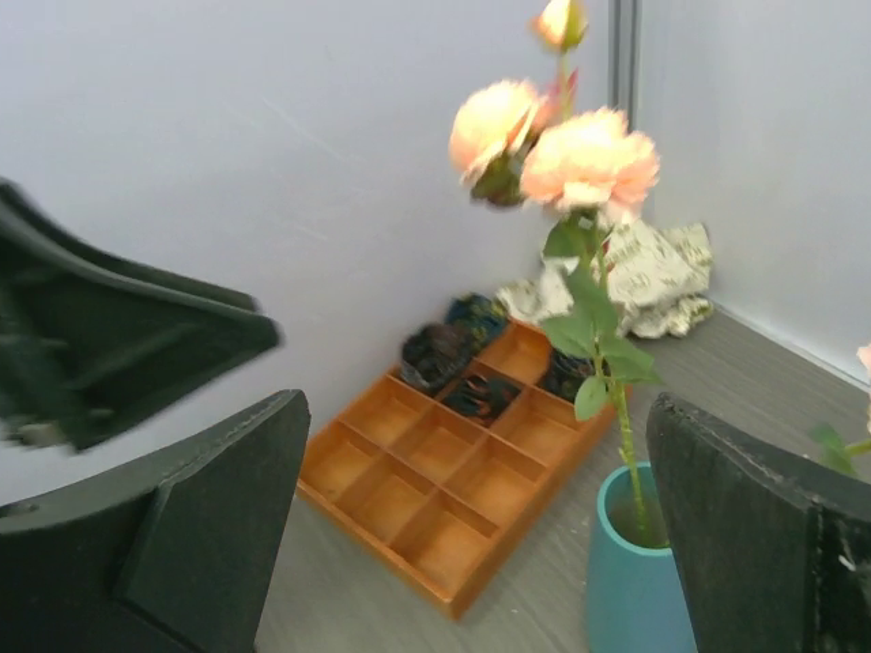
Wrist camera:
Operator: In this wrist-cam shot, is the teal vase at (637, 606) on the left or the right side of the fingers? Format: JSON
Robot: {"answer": "right"}
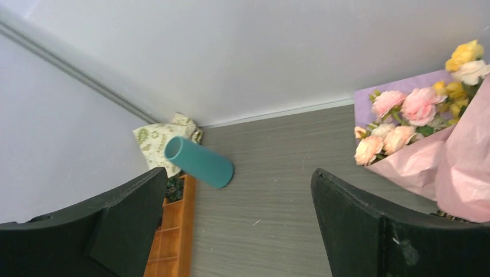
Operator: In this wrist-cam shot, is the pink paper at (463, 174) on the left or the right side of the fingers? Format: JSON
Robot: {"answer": "right"}
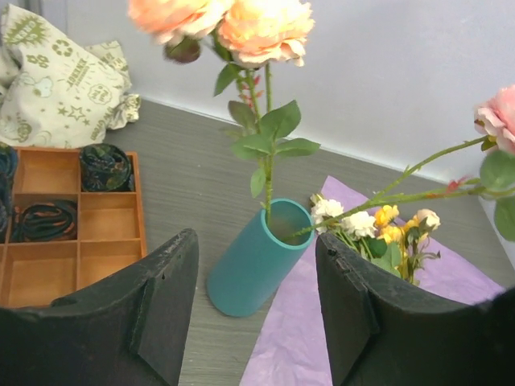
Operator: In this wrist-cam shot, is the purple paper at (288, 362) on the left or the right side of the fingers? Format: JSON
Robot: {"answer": "right"}
